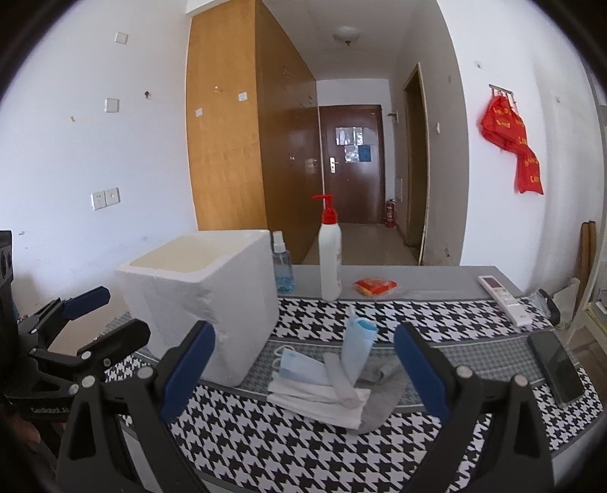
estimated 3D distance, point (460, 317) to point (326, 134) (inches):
147
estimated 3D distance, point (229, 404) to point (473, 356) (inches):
14
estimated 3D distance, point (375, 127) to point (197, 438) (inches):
157
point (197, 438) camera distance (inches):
7
